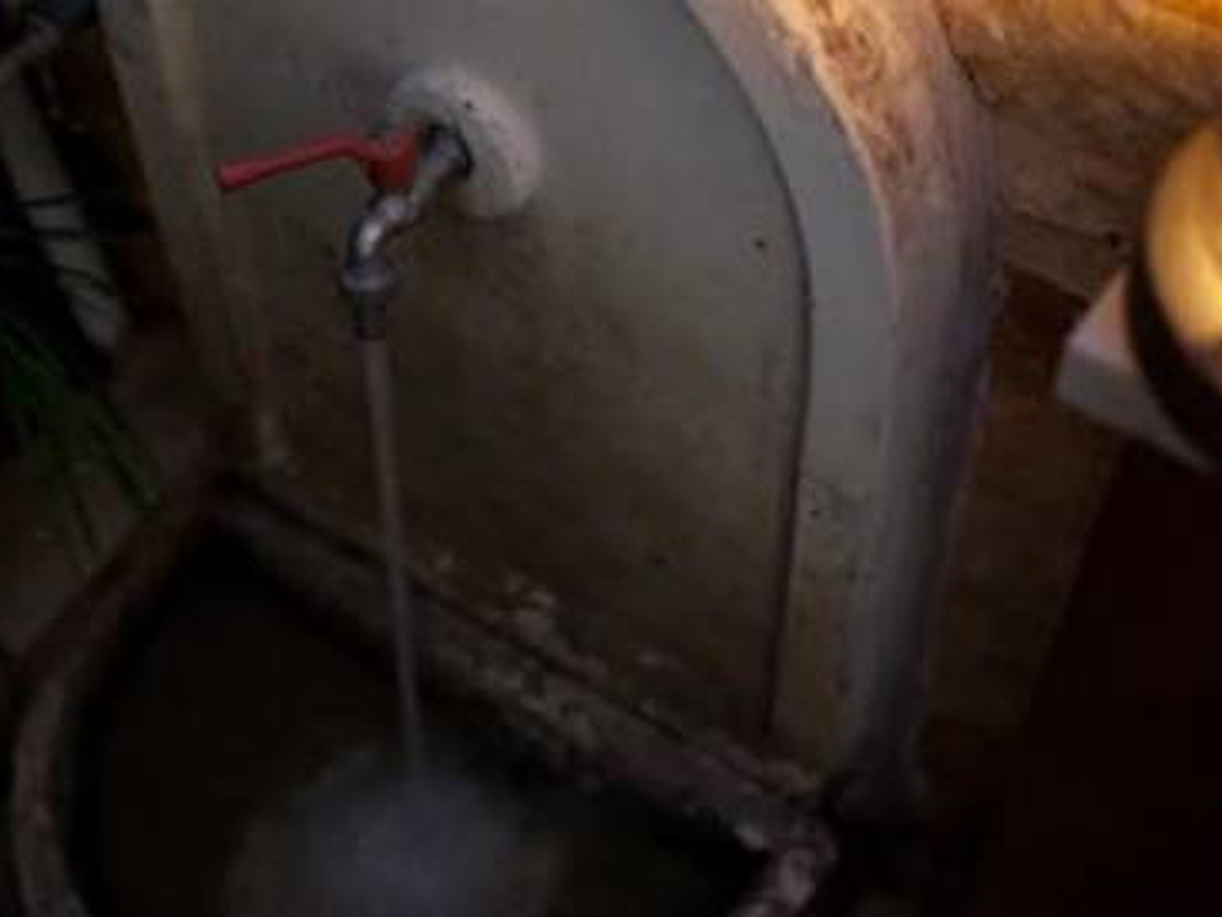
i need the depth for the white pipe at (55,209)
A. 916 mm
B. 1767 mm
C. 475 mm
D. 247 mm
B

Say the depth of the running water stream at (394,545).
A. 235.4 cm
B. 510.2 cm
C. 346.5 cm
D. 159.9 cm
D

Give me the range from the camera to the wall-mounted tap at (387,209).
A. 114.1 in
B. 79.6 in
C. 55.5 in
C

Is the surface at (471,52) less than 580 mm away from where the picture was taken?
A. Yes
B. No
B

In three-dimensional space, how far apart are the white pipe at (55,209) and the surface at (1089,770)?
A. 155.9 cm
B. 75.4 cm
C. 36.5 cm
B

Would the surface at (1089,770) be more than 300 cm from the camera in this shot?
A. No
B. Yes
A

